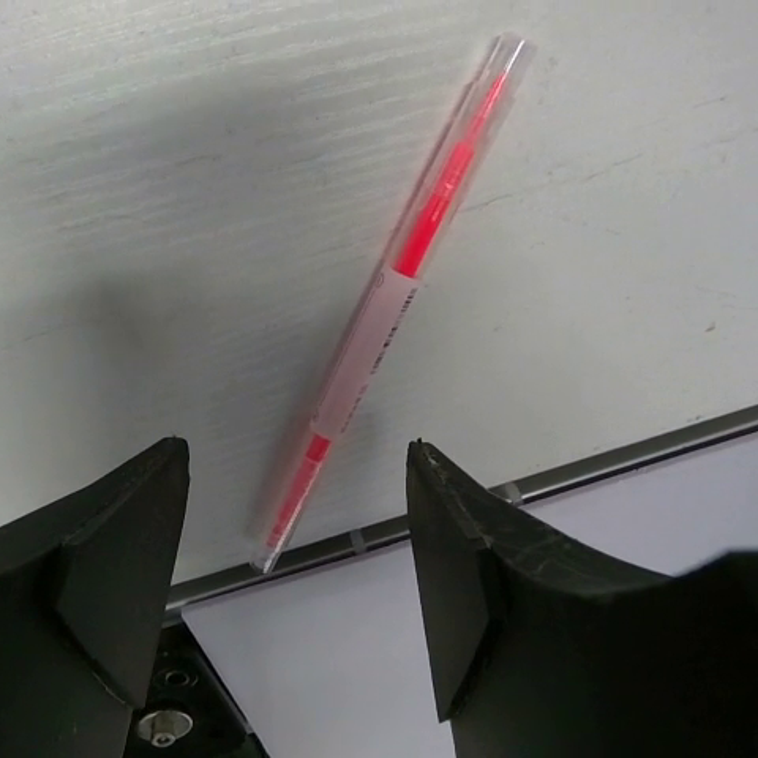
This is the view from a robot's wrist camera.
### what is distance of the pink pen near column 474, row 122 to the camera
About 13.5 centimetres from the camera.

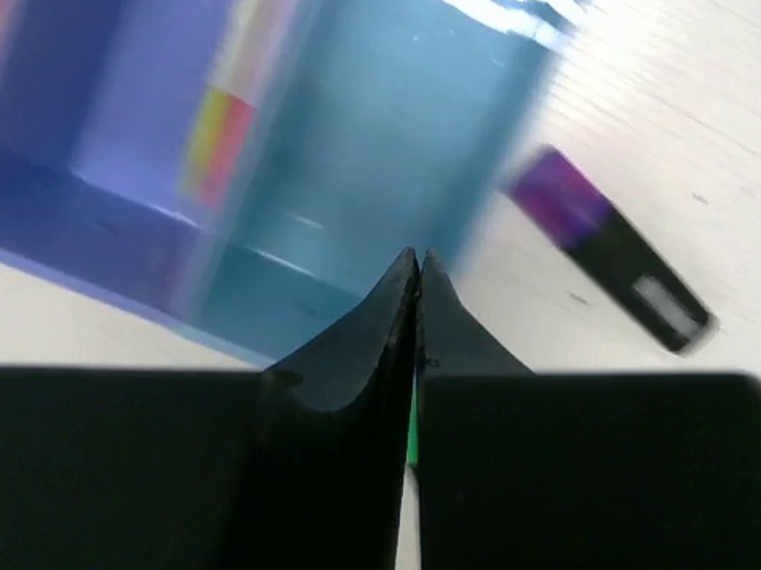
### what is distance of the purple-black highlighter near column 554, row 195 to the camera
About 25.0 centimetres from the camera.

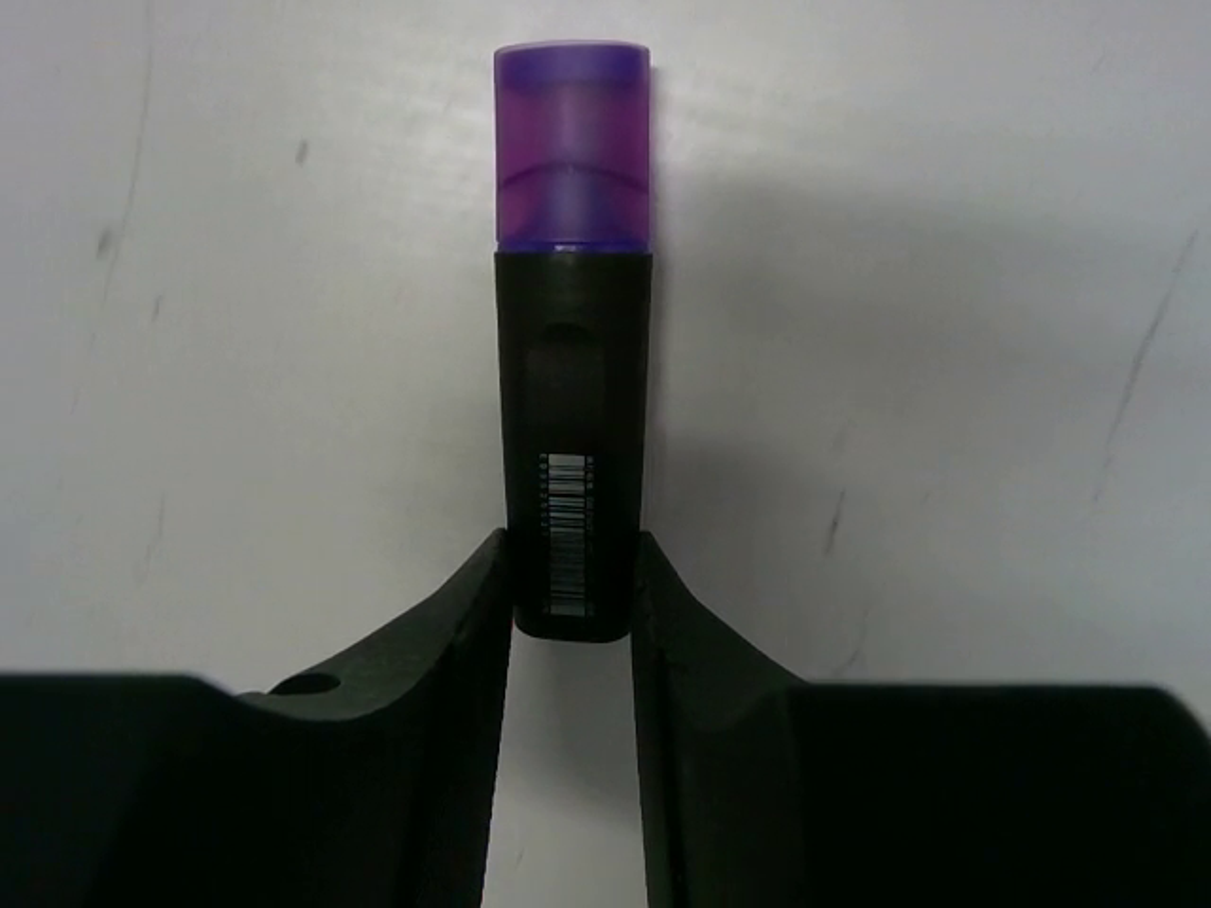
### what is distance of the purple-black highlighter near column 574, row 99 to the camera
About 11.4 centimetres from the camera.

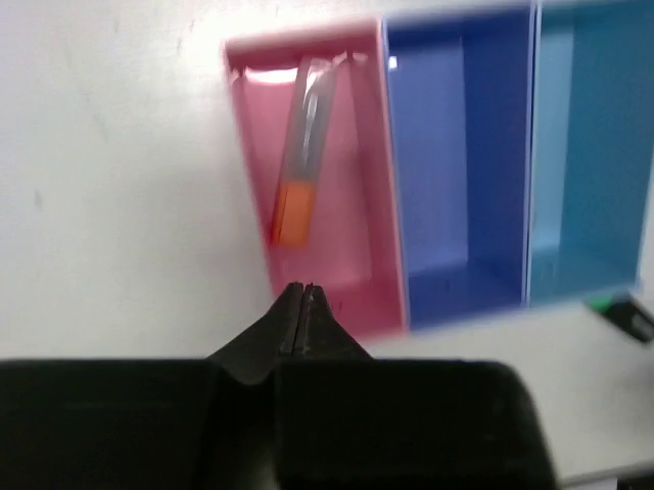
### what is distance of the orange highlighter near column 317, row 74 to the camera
About 23.6 centimetres from the camera.

